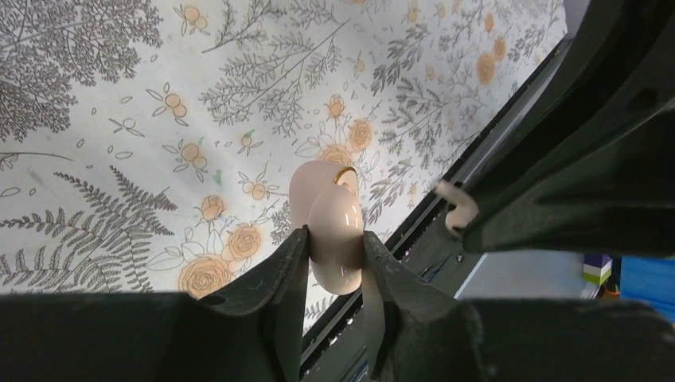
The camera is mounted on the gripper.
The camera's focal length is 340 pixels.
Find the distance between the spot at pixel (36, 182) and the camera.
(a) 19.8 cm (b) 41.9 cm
a
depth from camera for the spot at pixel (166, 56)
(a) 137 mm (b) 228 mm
b
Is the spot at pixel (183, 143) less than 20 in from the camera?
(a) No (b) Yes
b
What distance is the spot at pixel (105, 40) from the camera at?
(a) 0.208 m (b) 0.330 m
a
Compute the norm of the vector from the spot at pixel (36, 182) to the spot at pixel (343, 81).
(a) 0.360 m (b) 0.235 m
b
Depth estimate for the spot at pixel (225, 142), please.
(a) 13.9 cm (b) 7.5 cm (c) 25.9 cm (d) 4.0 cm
c
